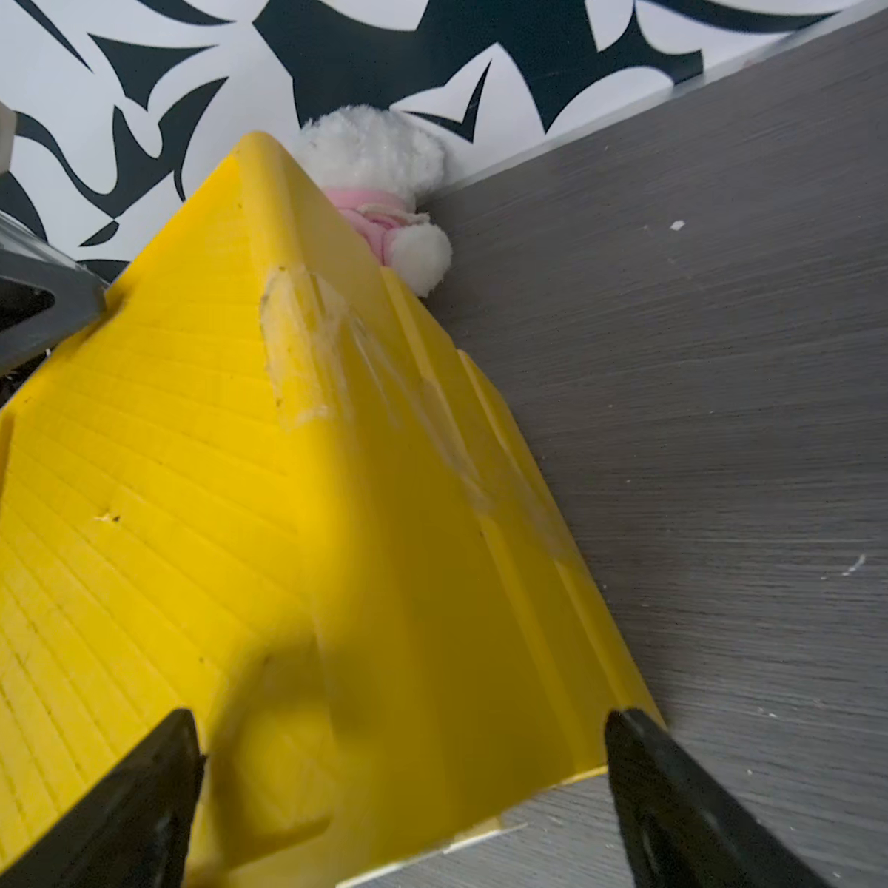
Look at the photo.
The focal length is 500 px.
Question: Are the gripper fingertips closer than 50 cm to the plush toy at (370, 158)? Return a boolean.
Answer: True

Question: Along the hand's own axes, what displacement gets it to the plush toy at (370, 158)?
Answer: Left: 4.1 cm, then up: 10.4 cm, then forward: 39.1 cm

